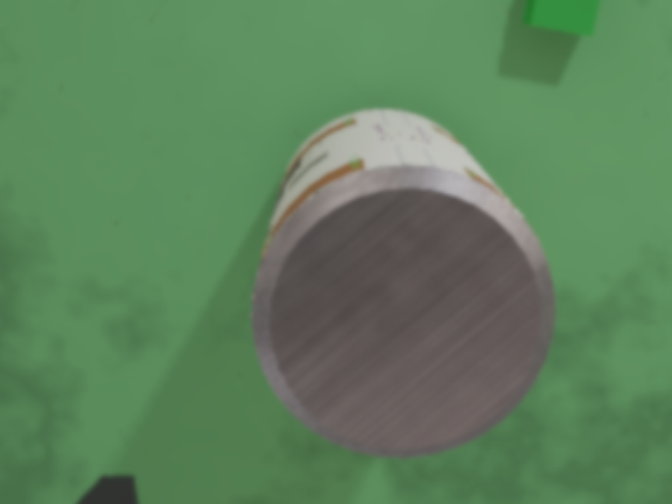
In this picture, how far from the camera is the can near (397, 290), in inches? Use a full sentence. From where the picture was taken, the can near (397, 290) is about 9.0 in away.
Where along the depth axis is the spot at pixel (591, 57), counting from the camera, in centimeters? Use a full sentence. The spot at pixel (591, 57) is at a depth of 33.8 cm.
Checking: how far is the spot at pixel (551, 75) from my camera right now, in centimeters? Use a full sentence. The camera sees the spot at pixel (551, 75) at a depth of 33.9 cm.
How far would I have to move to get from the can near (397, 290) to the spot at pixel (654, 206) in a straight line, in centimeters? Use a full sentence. distance from the can near (397, 290) to the spot at pixel (654, 206) is roughly 15.3 cm
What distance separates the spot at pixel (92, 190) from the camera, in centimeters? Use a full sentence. Along the camera's viewing axis, the spot at pixel (92, 190) is 34.8 cm out.
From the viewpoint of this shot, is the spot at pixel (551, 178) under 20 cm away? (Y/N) N
